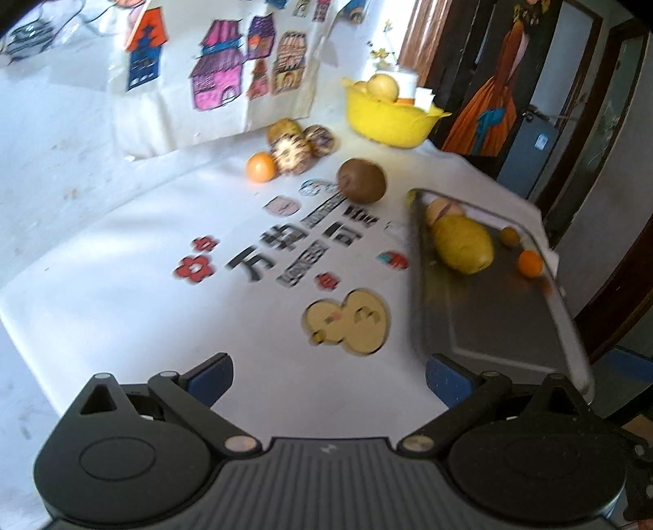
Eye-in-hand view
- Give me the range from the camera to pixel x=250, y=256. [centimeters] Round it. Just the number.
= 24
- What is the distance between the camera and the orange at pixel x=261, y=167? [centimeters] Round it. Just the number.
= 32
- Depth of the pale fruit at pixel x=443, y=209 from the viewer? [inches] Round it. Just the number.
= 13
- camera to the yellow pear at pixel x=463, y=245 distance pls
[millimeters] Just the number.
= 266
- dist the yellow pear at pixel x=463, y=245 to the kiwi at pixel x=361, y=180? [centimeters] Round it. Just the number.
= 13
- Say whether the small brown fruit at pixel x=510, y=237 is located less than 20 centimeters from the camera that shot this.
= No.
